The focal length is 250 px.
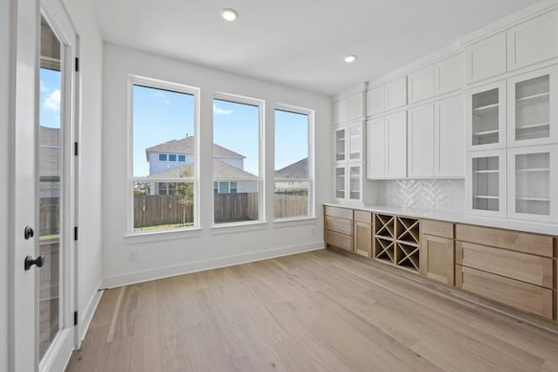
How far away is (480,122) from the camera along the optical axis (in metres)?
2.82

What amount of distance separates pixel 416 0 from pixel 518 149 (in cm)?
176

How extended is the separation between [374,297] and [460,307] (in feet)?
2.76

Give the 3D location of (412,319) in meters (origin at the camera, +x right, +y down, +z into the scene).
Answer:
(1.25, 1.25, 2.34)

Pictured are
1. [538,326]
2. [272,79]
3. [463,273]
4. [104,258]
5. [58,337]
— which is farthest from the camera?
[272,79]

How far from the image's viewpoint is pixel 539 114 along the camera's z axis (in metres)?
2.36

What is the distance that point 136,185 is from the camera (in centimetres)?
339

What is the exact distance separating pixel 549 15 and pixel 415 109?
4.90 feet

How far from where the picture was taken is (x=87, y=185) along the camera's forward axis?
7.85ft

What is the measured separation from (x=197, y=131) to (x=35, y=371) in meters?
2.91

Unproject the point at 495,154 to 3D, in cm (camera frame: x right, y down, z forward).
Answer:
(232, -33, 261)

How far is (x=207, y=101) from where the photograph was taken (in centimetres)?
371

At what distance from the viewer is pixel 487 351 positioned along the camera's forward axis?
6.18 ft

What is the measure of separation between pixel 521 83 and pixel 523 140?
59 centimetres

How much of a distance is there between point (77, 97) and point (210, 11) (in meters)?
1.44

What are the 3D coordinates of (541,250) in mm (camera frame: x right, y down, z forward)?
(2275, 560, 2113)

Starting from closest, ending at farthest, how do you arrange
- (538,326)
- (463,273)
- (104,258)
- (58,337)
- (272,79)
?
(58,337)
(538,326)
(463,273)
(104,258)
(272,79)

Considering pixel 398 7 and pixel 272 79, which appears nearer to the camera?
pixel 398 7

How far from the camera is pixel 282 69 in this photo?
3.76 meters

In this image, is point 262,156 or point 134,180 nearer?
point 134,180

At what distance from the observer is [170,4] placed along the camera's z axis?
2425 mm

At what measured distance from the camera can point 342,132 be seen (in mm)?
4819
